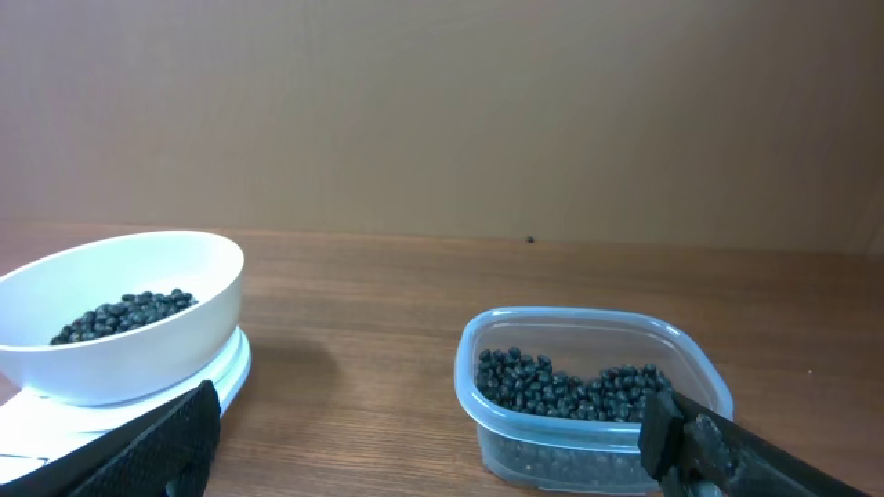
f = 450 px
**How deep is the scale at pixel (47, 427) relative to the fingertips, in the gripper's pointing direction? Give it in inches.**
Around 5.6 in to go.

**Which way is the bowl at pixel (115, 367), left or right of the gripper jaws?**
The answer is left.

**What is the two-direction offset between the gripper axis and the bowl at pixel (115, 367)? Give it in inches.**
You'd move 7.6 in to the left and 4.1 in down.

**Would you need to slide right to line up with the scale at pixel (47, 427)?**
no

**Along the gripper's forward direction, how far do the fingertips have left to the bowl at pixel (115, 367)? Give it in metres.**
Estimated 0.139 m.

